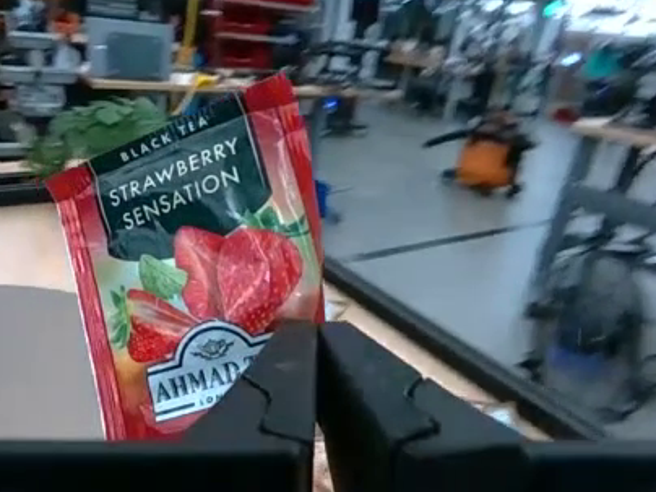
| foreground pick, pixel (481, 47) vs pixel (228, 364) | Pixel (228, 364) |
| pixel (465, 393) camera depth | 41 centimeters |
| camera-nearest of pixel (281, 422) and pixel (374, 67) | Pixel (281, 422) |
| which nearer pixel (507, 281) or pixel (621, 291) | Pixel (621, 291) |
